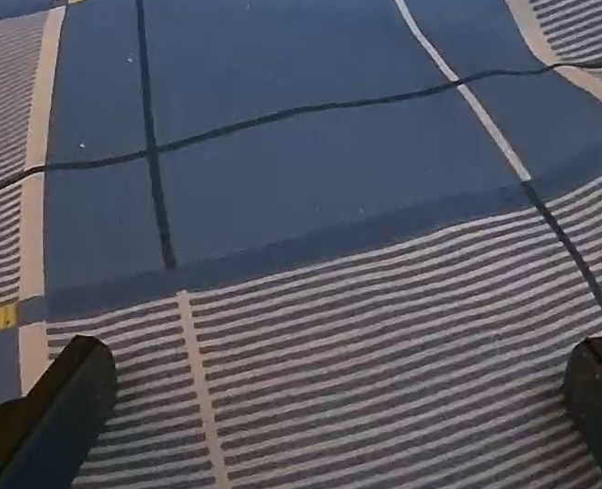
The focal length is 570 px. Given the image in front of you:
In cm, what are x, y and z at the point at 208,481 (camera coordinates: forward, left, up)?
(10.0, 1.8, -4.5)

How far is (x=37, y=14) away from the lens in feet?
0.672

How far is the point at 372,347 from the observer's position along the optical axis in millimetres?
115

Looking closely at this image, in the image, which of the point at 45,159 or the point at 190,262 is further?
the point at 45,159

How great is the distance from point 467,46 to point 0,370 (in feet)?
0.543

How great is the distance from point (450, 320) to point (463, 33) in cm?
10.7

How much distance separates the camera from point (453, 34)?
0.177 meters

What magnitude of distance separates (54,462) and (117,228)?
67 millimetres

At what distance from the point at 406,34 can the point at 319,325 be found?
0.110 meters

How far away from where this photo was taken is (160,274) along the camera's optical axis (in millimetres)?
129

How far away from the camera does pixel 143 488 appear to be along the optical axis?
99 mm

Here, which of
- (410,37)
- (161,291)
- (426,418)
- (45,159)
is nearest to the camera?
(426,418)

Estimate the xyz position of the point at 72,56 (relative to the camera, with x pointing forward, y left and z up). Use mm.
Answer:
(183, 83, 65)

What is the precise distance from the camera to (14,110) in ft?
0.554

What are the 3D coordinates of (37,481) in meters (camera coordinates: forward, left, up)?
(0.078, 0.042, -0.038)

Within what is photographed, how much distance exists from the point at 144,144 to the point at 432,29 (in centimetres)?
10.3

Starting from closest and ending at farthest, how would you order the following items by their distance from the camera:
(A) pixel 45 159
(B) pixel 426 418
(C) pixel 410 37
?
(B) pixel 426 418 < (A) pixel 45 159 < (C) pixel 410 37

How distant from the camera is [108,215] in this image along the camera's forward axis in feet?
0.458

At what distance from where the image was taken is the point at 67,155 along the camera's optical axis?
15.4 centimetres

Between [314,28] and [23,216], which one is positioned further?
[314,28]

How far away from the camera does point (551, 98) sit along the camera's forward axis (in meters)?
0.154

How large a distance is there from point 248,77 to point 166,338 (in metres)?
0.088
